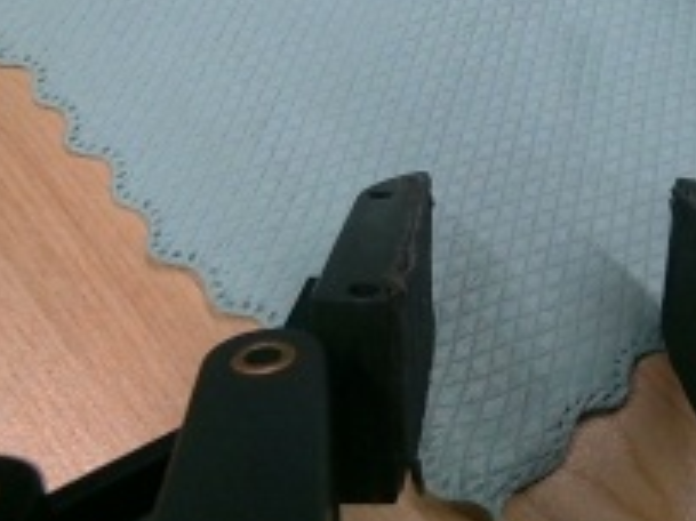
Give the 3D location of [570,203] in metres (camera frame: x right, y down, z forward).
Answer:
(0.036, -0.009, 0.116)

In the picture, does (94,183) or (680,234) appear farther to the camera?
(94,183)

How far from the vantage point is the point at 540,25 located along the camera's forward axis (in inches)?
5.28

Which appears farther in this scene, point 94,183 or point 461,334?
point 94,183

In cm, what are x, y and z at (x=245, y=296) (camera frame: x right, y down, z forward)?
(-1.5, 0.5, 11.7)

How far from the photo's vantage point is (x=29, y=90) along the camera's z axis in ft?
0.468

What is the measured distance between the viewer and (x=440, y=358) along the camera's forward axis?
108 millimetres

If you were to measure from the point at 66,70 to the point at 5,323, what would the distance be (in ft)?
0.160

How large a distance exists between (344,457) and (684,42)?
0.101 m

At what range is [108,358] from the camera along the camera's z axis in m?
0.116

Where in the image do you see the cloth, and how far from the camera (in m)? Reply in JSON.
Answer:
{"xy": [485, 29], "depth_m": 0.136}

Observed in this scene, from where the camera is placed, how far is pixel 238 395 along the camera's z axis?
6.6 cm

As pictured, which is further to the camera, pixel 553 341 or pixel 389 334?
pixel 553 341

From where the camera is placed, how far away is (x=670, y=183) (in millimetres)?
115

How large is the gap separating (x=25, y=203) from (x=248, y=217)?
36 millimetres

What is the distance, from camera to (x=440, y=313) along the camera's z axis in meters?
0.111

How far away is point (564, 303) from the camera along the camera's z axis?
10.9cm

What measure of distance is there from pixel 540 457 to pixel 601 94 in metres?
0.065
